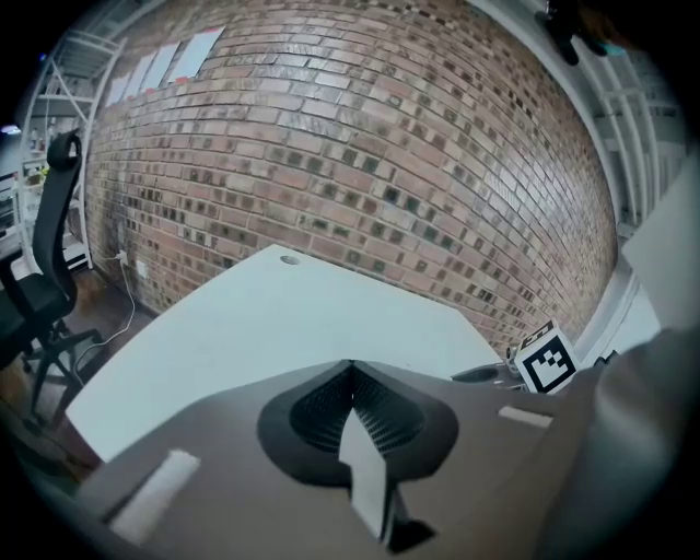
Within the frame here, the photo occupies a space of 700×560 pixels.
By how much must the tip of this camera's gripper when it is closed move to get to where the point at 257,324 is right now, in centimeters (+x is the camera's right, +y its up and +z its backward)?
(-14.3, -1.5, -11.2)

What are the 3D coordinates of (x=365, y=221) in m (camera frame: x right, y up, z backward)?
(0.057, 0.189, -0.524)

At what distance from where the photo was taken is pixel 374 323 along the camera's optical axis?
0.343 m

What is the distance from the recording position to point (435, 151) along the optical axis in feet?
1.400

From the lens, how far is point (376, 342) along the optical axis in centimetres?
28.7

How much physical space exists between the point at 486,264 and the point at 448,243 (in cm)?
23.1

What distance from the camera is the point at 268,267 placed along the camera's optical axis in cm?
38.2

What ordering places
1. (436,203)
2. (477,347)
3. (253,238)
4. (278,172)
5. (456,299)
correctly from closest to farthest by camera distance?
1. (477,347)
2. (278,172)
3. (436,203)
4. (253,238)
5. (456,299)

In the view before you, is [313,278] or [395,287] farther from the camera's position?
[395,287]

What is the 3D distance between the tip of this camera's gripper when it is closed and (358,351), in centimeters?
15.6

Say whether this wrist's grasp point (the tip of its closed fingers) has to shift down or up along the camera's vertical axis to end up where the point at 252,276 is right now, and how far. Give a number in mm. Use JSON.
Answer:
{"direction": "up", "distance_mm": 58}

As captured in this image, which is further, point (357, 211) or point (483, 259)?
point (483, 259)

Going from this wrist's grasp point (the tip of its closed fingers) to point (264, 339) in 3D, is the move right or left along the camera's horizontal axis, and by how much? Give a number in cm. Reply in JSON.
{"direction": "left", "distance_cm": 12.4}

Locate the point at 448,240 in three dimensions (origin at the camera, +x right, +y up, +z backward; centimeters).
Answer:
(37.3, 14.3, -54.8)

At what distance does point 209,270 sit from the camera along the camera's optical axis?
578 millimetres

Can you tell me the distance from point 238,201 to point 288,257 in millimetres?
285

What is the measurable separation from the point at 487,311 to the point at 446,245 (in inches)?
18.37

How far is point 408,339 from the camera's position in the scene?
33.0 centimetres

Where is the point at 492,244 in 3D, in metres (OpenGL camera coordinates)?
(0.604, 0.143, -0.552)

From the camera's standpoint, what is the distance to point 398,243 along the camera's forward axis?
55.4cm

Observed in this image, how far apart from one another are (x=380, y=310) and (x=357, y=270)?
0.224 m

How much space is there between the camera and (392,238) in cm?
54.8

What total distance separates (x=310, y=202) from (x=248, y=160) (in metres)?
0.265

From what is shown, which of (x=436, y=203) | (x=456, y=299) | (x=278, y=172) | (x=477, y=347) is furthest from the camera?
(x=456, y=299)

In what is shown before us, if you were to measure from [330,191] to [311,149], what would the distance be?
0.152 m

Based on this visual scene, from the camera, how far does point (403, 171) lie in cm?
45.8
